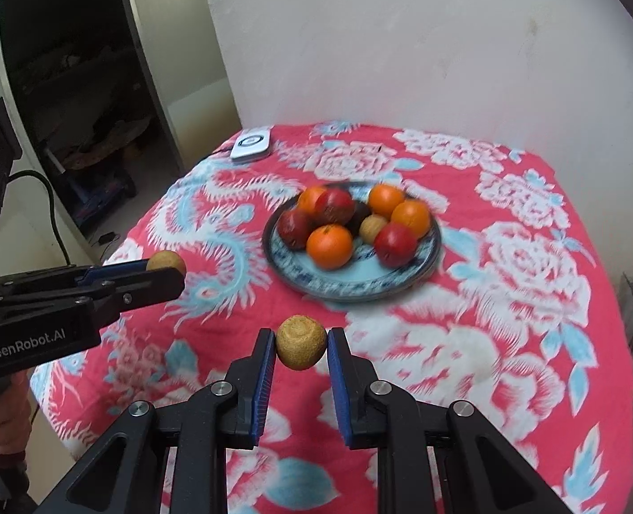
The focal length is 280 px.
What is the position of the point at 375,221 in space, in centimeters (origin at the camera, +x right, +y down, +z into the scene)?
(4.6, -2.7, 21.0)

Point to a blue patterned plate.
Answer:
[349,288]

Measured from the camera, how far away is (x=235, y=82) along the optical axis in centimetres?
41.7

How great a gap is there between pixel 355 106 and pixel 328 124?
5.6cm

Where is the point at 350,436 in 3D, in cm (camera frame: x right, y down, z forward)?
(1.0, 5.0, 6.5)

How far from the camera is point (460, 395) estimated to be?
131 mm

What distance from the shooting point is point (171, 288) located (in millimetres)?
135

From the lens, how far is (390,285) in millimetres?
183

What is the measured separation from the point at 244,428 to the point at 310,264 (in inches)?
6.22

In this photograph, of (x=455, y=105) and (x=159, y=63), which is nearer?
(x=455, y=105)

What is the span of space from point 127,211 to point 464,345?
183.5cm

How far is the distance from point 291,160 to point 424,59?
0.259 m

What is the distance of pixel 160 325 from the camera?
0.194 metres

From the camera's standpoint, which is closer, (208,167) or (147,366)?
(147,366)

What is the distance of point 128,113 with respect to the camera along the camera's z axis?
2.271 metres

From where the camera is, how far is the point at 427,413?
2.72 inches

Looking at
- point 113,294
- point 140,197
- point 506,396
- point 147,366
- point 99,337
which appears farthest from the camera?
point 140,197

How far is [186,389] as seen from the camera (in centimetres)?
15.4
